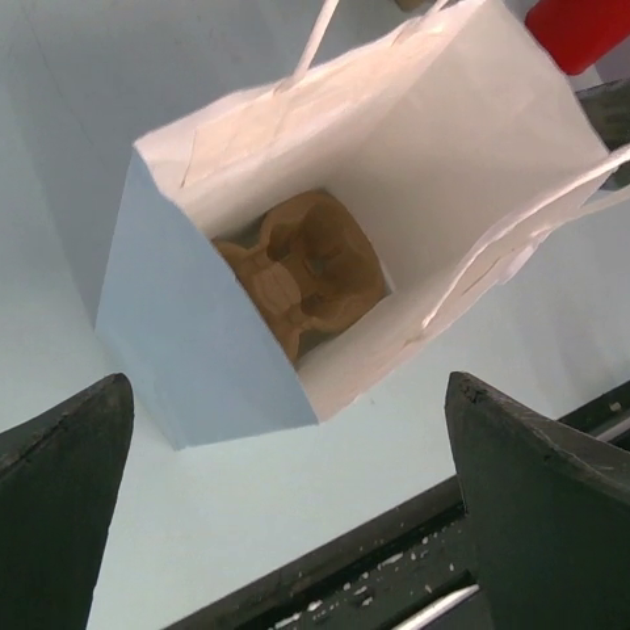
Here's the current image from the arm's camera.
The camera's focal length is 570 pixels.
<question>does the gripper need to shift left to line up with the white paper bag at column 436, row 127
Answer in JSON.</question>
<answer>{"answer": false}</answer>
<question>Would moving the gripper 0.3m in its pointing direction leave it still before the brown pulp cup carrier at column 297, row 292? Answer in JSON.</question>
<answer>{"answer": false}</answer>
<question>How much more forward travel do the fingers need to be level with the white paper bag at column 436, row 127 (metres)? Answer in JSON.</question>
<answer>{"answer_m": 0.23}</answer>
